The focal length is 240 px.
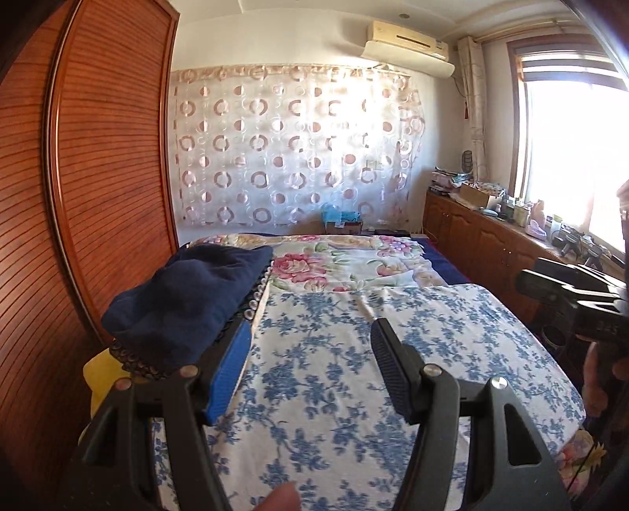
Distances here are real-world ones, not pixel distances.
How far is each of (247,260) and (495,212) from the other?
6.171 feet

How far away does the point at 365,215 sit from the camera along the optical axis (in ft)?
7.029

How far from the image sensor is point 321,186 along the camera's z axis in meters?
2.012

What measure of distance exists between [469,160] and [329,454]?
8.237 feet

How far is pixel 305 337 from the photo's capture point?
1.233ft

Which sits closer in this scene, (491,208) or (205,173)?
(491,208)

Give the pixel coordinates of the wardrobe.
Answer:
(98, 157)

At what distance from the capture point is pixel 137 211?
2.497 ft

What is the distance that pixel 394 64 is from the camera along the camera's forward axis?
1.532m

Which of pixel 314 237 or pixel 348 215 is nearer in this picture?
pixel 314 237

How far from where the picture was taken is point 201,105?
1546 mm

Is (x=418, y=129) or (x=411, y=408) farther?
(x=418, y=129)

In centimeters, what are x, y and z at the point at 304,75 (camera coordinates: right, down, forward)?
(-6.1, -152.3, 154.9)

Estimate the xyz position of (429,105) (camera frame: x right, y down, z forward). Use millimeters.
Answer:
(1102, -1465, 1735)

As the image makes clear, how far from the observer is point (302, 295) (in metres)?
0.482

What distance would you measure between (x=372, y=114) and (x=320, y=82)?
0.518 meters

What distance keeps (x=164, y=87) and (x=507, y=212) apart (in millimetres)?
2356

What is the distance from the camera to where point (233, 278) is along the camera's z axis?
333mm
